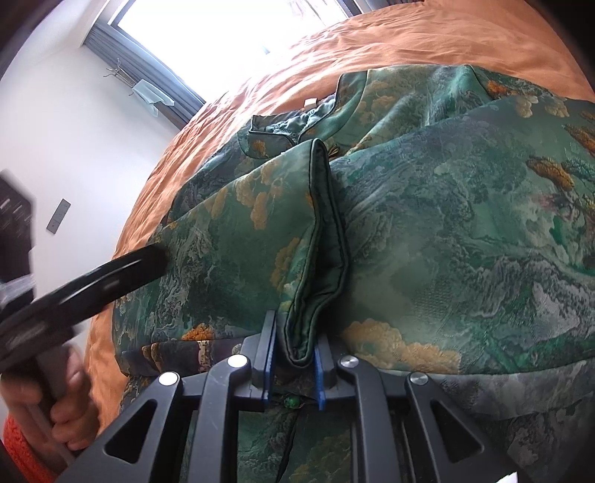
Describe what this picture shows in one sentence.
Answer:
A black gripper holds a fold of a green patterned garment lying on an orange cloth-covered surface, with a hand holding another black device at the left and a bright window behind.
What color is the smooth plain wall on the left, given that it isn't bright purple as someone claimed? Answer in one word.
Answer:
White
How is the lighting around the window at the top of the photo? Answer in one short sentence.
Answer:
The window is very bright and washed out.
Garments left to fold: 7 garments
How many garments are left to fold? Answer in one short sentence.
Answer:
There are 7 garments left to fold.
If you measured straight from the point at (355,94) to the garment located at (320,253) with a ruler, what would you get (centimetres)?
Answer:
18.2 cm
